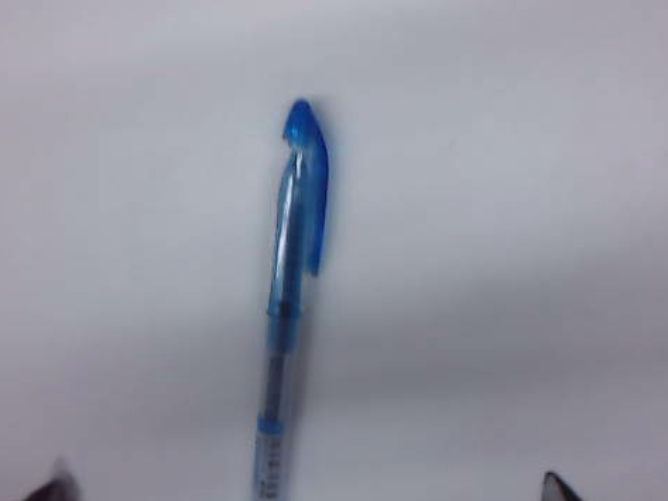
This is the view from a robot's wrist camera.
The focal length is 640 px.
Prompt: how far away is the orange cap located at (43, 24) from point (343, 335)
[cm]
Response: I can't answer that: there isn't an orange cap in the photo.

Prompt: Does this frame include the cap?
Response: yes

